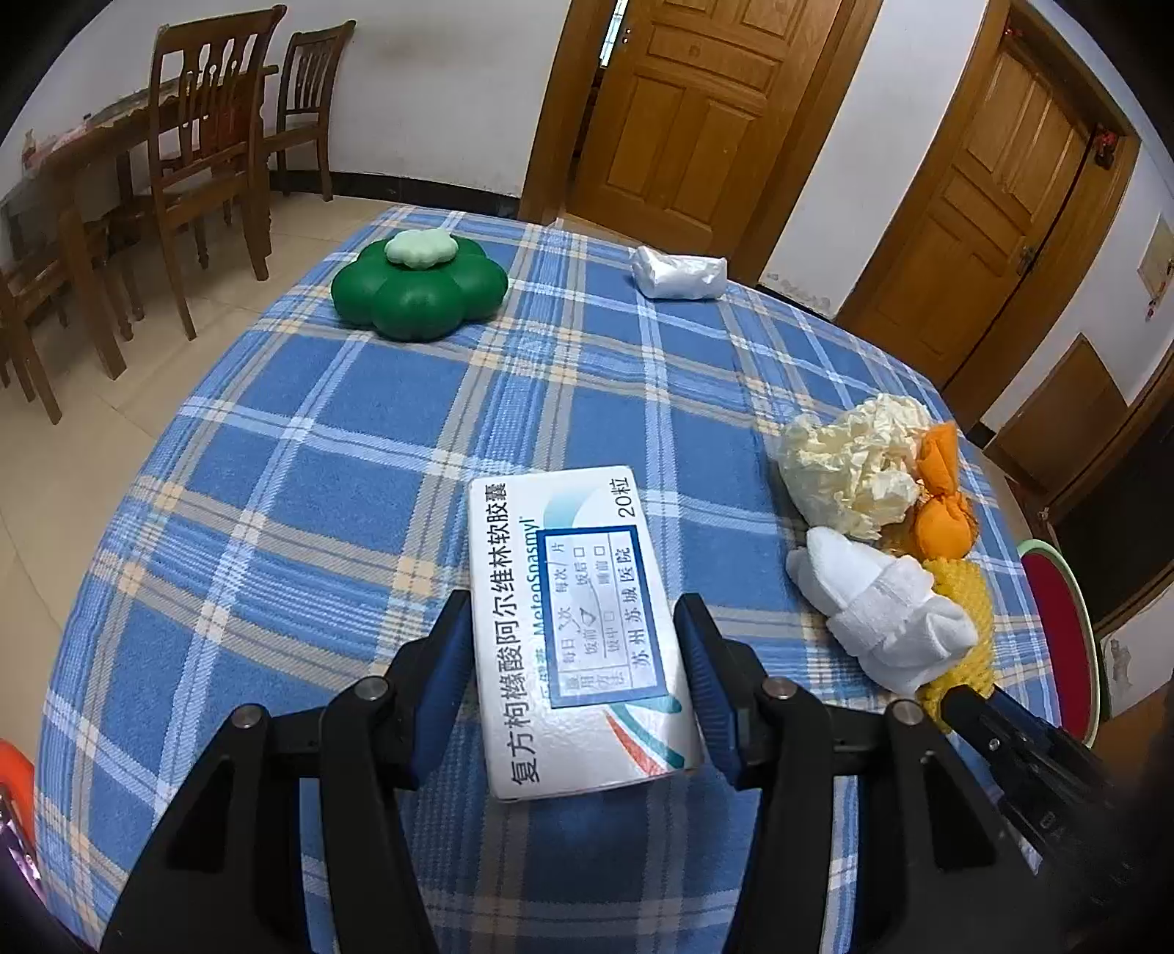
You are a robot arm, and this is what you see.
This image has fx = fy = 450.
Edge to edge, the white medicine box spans 5 cm.
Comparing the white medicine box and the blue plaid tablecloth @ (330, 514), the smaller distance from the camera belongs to the white medicine box.
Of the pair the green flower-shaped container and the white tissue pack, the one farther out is the white tissue pack.
